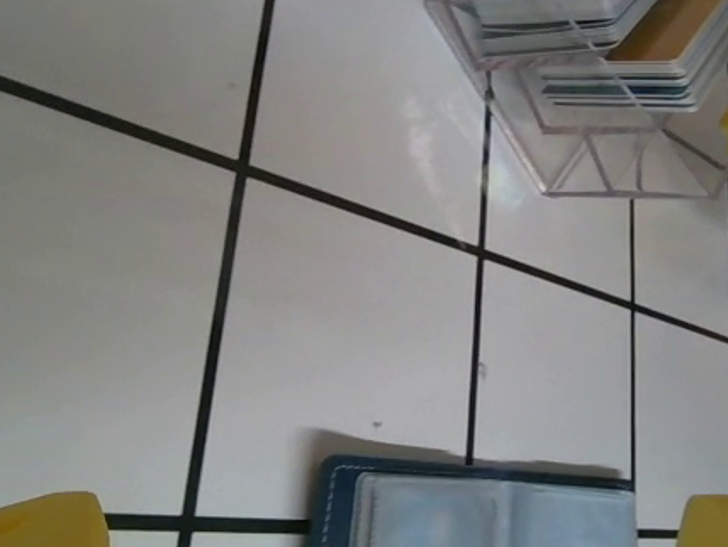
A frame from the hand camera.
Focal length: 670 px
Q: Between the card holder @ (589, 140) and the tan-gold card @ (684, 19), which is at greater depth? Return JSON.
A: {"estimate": "card holder"}
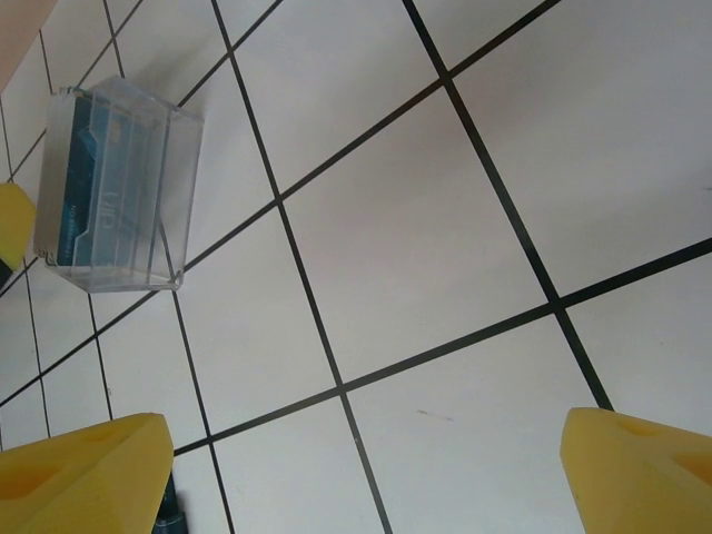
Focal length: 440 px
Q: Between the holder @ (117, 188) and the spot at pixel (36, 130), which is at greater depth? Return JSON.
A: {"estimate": "spot at pixel (36, 130)"}
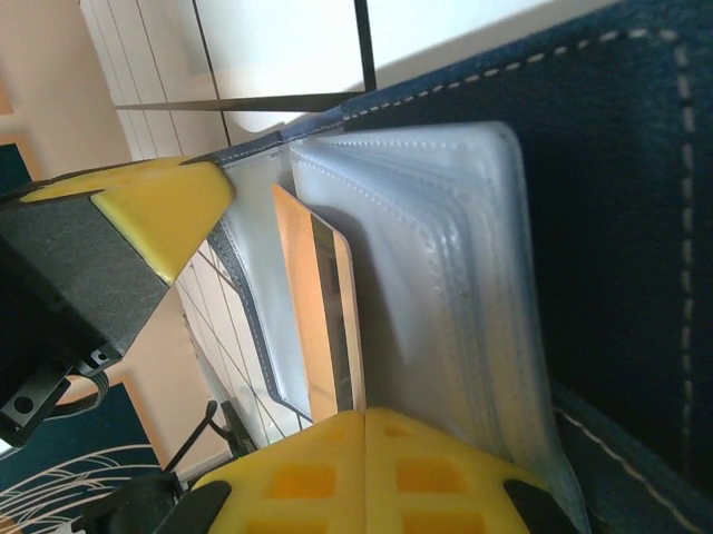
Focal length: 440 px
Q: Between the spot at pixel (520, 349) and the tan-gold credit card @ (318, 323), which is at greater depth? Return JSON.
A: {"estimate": "tan-gold credit card @ (318, 323)"}
